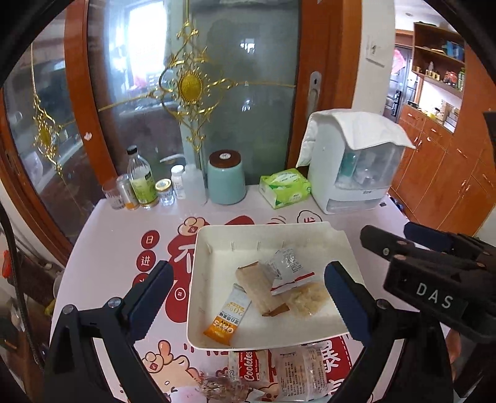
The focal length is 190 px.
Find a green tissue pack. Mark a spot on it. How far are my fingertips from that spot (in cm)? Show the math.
Where the fingertips would meet: pixel (246, 260), depth ≈ 13.1 cm
Green tissue pack: pixel (285, 188), depth ≈ 51.4 cm
Ahead = object depth - fingertip depth = 51.4 - 13.1 = 38.3 cm
Right of the fingertips ≈ 10.5 cm
Down from the fingertips ≈ -9.5 cm
Straight-line distance = √(ahead² + right² + down²) = √(38.3² + 10.5² + (-9.5)²) = 40.8 cm
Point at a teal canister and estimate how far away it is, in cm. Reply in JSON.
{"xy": [224, 170], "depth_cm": 47.2}
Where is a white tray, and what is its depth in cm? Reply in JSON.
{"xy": [224, 248], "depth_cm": 42.7}
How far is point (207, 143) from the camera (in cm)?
53.8
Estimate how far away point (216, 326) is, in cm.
29.1
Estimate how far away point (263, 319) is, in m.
0.320
